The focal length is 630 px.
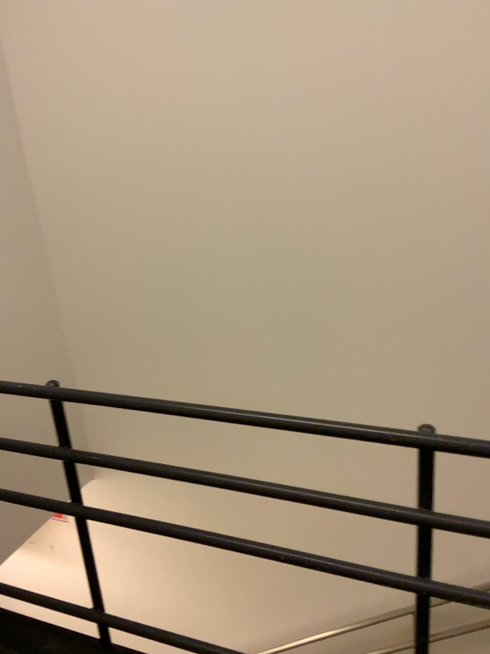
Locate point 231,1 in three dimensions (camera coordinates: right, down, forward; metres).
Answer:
(-0.05, -1.17, 2.29)

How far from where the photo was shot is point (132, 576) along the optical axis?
3752 millimetres

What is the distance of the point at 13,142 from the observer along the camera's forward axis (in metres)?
2.80

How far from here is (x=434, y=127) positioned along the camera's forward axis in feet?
7.11

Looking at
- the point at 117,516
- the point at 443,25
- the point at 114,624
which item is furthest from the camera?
the point at 443,25

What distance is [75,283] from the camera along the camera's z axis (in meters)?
3.05

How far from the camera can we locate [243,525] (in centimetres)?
314

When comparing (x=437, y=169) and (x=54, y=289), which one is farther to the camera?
(x=54, y=289)

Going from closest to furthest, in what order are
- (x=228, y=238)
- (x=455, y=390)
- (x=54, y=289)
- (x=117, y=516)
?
1. (x=117, y=516)
2. (x=455, y=390)
3. (x=228, y=238)
4. (x=54, y=289)

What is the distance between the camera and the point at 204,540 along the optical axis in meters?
1.49

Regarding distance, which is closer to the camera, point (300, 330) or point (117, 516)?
point (117, 516)

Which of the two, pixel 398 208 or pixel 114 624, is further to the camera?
pixel 398 208

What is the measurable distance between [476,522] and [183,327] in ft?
5.92

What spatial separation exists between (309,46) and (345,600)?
2504 millimetres

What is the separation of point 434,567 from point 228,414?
1848mm

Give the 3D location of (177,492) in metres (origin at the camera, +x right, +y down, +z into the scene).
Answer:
(-0.35, 0.86, 3.27)

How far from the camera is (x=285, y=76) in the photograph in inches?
91.0

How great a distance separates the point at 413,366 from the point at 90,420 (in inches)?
56.6

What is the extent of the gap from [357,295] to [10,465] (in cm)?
171

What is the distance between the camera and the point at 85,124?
2.72 meters

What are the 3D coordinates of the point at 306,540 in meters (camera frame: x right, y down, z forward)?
(0.29, 1.01, 2.98)

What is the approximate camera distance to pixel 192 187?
2.62 meters

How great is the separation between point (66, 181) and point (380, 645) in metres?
2.69
